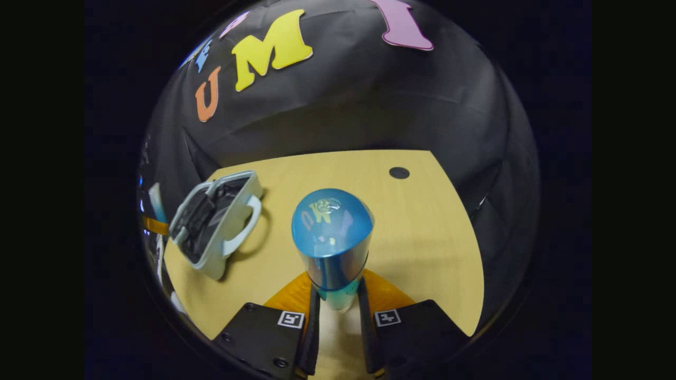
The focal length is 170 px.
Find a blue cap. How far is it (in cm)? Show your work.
Location: (331, 222)
Endpoints: (299, 251), (373, 220)
Span in pixels = sqrt((373 - 299)^2 + (251 - 220)^2) = 80 px
True span: about 3.3 cm
Depth = focal length * true span / span in pixels = 170 * 3.3 / 80 = 7.0 cm
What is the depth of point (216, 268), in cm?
25.9
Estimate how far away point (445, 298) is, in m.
0.188
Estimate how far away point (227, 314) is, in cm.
21.4
